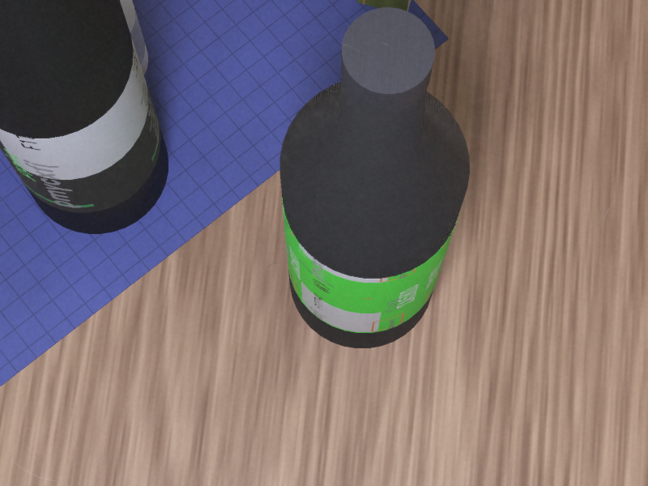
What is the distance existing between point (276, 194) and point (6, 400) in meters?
0.177

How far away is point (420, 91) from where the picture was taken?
0.459 metres

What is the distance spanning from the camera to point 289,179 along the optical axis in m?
0.554

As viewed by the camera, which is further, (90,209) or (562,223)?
(562,223)

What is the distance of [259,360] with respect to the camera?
73.0 centimetres

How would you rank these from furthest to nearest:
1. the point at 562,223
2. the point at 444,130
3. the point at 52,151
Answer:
the point at 562,223 → the point at 52,151 → the point at 444,130

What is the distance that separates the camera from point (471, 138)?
763 mm

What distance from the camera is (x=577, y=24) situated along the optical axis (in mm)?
781

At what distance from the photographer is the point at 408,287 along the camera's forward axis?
0.620 m

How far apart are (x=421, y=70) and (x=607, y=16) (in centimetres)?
36.2

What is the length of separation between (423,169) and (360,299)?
0.116 m

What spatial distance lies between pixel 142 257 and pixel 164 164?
0.165 feet

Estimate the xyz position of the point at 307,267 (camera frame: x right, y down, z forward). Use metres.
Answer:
(-0.007, 0.011, 0.616)

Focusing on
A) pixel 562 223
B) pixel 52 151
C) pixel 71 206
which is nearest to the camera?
pixel 52 151

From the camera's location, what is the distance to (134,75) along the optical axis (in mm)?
620

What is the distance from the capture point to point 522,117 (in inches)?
30.17

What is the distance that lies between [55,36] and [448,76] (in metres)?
0.285

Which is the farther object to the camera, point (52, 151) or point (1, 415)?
point (1, 415)

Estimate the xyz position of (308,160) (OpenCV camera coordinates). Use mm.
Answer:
(-6, -31, 537)

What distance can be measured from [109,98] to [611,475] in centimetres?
31.9

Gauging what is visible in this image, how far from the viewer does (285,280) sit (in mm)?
742

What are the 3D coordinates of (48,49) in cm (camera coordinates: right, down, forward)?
(-10.7, -7.5, 54.8)
